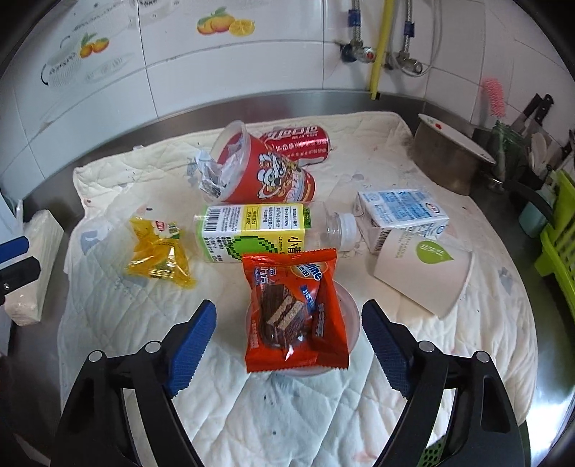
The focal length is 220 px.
For this image, determine the depth of the white quilted mat at pixel x=467, y=323. Use meters.

0.169

Is the blue-white carton at pixel x=403, y=210 farther from the camera than the red can at pixel x=298, y=142, or is it the other way around?

red can

How much distance lies between the blue-white carton at pixel x=403, y=210 and the green-label plastic bottle at pixel x=266, y=234, point to point? Use meters.

0.154

what is distance between the white quilted mat at pixel x=467, y=323 and the yellow wrapper at pixel x=158, y=255
Use meters.

0.338

Can you tell how far the steel pot at pixel x=453, y=158 is from the camera? Use meters.

0.279

Need depth of point x=125, y=267 from the camera. Use meters.

0.232

Judging by depth only, is the green-label plastic bottle at pixel x=266, y=234 nearer to the viewer than the paper cup at pixel x=421, y=269? (Y/N)

N.

Camera distance of point x=449, y=142? Use meters.

0.266

